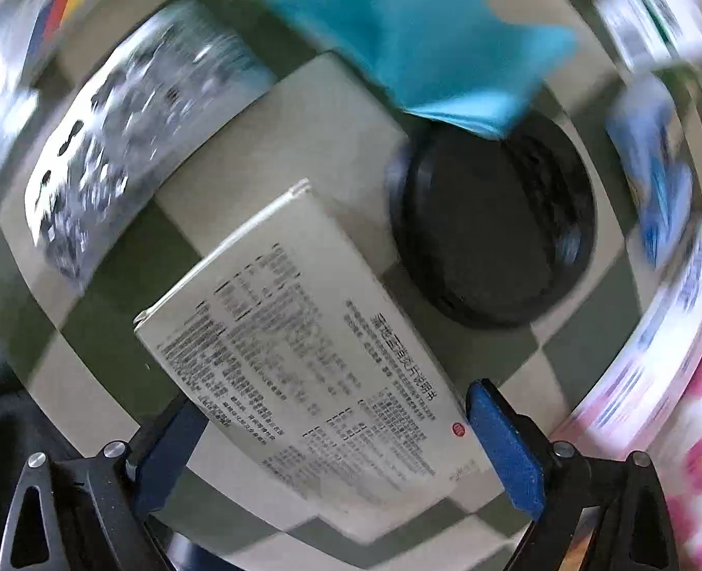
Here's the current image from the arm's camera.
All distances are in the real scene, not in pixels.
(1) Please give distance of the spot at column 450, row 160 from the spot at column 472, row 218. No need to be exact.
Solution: 19 mm.
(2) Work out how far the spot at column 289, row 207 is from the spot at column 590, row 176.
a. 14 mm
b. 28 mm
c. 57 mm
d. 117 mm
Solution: d.
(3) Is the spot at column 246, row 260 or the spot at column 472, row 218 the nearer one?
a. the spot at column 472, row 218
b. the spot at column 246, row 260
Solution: b.
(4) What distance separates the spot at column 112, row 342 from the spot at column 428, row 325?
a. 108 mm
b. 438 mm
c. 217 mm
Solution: a.
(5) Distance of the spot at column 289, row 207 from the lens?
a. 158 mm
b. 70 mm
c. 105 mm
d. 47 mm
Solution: b.
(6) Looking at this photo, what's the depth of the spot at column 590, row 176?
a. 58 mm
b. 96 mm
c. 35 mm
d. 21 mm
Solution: b.
